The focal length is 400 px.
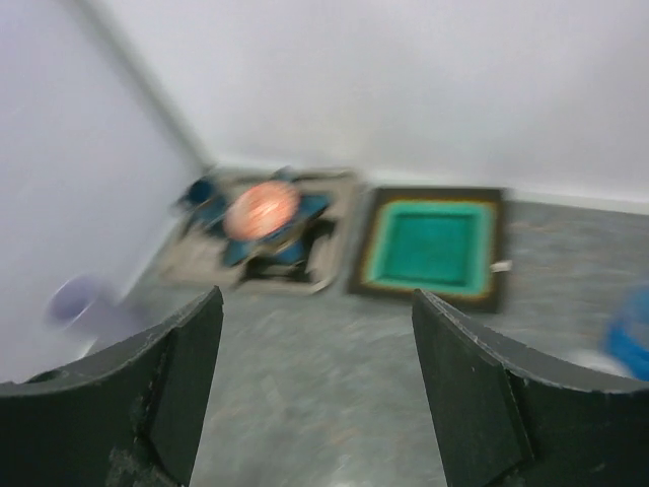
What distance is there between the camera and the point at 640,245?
0.493 meters

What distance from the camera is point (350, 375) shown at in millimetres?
514

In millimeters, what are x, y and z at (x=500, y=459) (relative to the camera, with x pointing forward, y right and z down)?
(77, 35, 42)

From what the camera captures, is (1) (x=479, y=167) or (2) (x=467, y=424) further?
(1) (x=479, y=167)

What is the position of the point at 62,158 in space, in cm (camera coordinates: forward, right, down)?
(66.6, -44.1, -14.5)

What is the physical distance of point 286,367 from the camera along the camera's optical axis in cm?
54.8

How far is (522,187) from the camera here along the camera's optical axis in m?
0.598

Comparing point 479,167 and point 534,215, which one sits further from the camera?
point 479,167

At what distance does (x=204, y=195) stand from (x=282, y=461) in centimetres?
49.1

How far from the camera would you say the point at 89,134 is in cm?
69.9

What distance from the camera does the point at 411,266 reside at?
0.565 meters

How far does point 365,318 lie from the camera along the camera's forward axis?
55.4 centimetres

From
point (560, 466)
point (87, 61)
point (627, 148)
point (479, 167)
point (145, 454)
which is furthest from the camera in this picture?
point (87, 61)

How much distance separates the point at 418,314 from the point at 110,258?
0.774 metres

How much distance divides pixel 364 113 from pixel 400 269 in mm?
250

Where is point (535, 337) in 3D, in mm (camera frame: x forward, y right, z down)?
(469, 255, 111)

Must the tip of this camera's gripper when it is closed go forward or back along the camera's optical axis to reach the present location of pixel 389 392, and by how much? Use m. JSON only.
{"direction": "forward", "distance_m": 0.337}

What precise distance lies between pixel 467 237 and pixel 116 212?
0.644 m

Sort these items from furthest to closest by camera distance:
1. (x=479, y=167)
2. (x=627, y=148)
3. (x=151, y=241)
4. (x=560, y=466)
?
(x=151, y=241)
(x=479, y=167)
(x=627, y=148)
(x=560, y=466)

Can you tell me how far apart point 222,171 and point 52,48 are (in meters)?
0.363

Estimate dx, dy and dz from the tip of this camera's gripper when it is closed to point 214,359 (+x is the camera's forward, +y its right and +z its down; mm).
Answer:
(-12, -36, 19)

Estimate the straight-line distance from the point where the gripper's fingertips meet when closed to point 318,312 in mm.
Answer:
441

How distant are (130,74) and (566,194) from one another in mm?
774

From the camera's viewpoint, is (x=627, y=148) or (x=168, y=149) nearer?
(x=627, y=148)

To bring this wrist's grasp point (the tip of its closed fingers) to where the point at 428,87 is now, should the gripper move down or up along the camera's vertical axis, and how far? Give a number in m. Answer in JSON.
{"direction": "up", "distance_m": 0.234}

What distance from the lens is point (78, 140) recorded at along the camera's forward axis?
2.244 feet

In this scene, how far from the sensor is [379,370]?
50.5 centimetres
